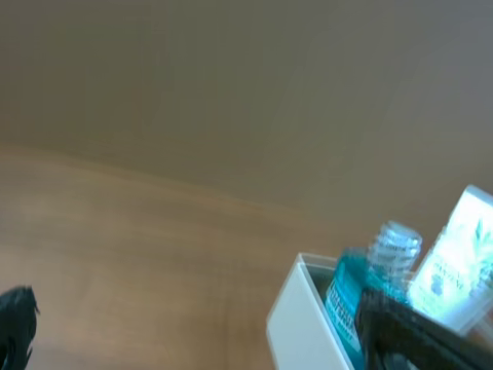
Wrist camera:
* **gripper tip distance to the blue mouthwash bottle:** 24.4 centimetres
